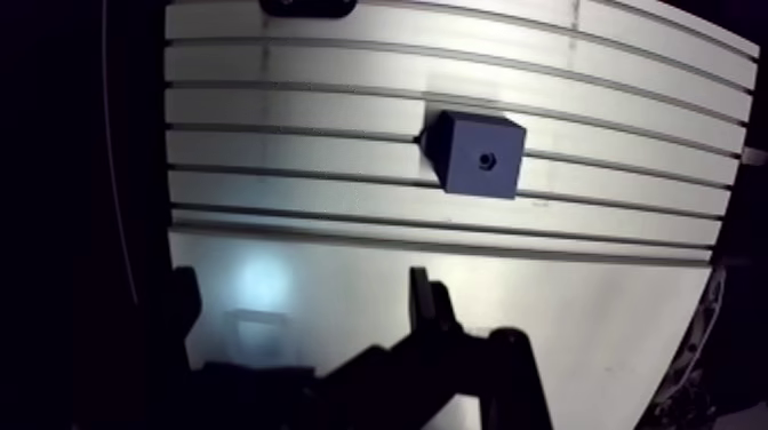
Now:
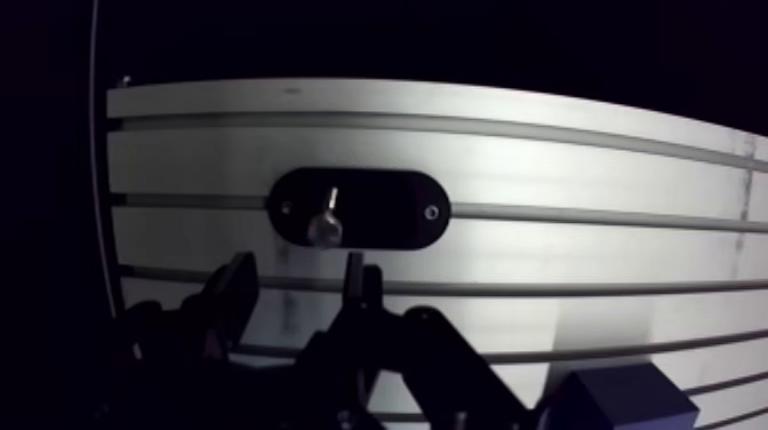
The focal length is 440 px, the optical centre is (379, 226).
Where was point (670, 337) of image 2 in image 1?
[516, 100]
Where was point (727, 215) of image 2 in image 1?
[560, 23]
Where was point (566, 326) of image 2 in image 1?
[434, 77]
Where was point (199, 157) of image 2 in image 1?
out of view
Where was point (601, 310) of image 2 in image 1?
[460, 69]
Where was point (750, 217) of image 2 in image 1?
[580, 28]
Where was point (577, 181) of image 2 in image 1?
out of view
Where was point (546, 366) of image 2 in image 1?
[423, 102]
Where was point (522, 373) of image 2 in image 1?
[408, 105]
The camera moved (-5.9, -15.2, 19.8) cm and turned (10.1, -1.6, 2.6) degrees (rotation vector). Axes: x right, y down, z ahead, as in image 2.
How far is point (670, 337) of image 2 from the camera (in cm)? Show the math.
In image 1: (516, 100)
Lens distortion: too large to triangulate
Depth: about 27.8 cm
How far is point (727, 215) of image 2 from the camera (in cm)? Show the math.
In image 1: (560, 23)
Lens distortion: too large to triangulate
Depth: about 25.6 cm
